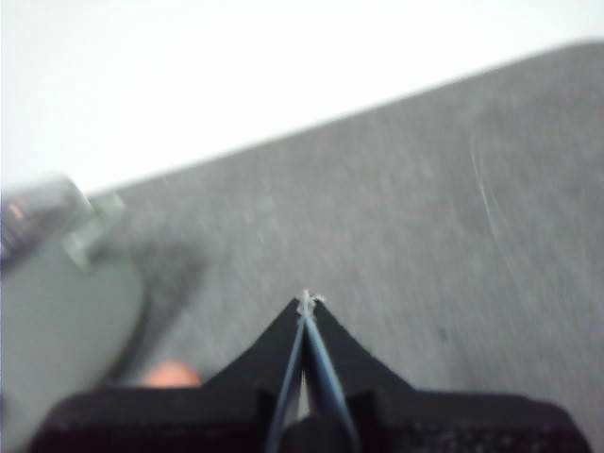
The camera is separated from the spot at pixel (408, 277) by 357 mm.
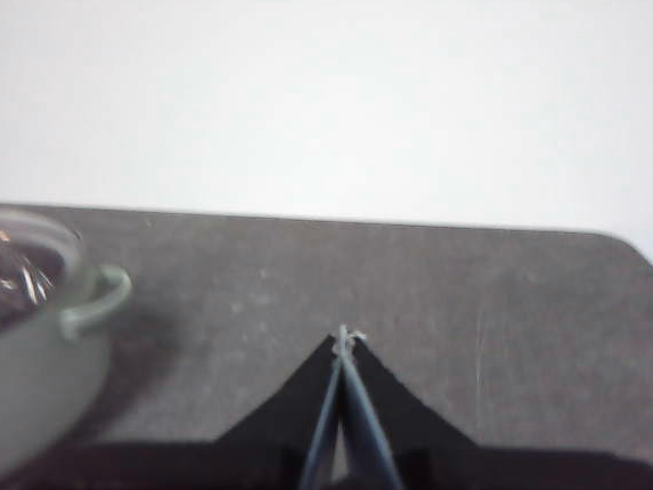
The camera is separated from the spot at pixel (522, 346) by 536 mm.
